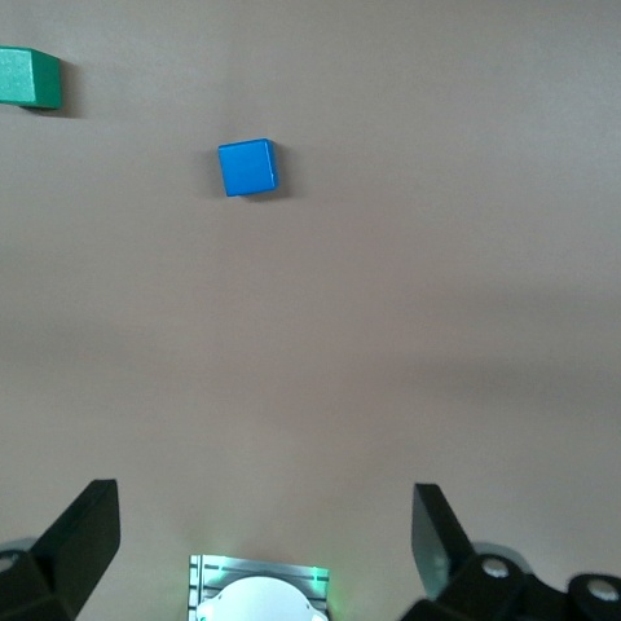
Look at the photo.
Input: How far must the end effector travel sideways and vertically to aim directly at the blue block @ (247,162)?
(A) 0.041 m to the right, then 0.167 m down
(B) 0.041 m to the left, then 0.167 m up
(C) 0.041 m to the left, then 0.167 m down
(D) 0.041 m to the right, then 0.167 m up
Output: B
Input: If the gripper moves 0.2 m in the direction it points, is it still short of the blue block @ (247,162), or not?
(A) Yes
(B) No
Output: A
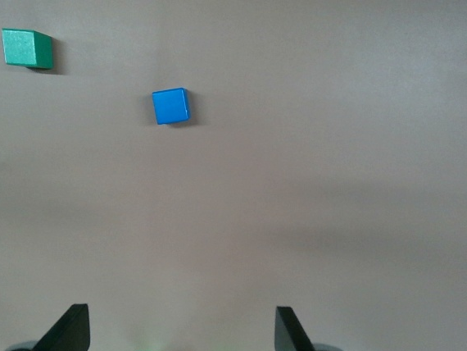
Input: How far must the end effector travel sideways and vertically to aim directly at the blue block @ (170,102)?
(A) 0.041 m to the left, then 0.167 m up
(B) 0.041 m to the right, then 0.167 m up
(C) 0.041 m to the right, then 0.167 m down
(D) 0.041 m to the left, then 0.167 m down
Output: A
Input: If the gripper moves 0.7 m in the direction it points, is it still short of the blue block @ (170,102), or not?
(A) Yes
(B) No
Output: B
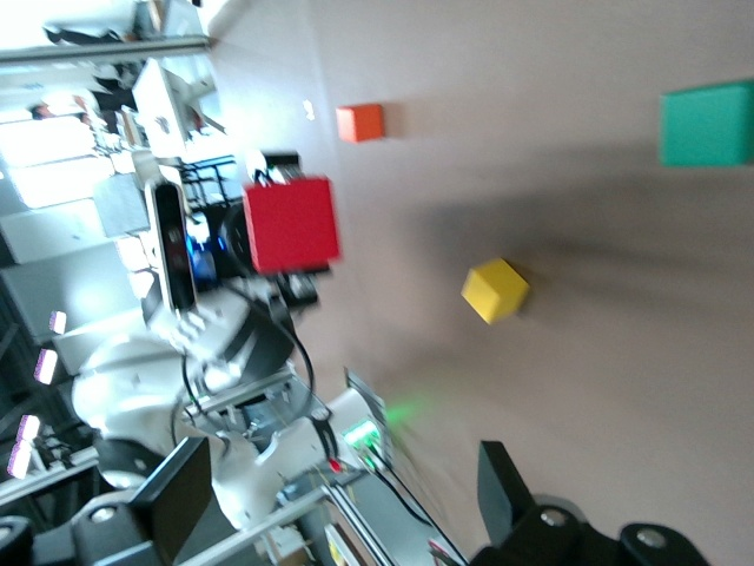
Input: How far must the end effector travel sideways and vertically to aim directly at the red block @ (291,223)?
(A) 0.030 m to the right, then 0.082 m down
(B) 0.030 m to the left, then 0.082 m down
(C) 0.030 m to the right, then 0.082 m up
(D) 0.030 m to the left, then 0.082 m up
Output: D
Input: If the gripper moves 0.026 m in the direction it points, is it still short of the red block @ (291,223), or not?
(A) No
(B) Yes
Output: B
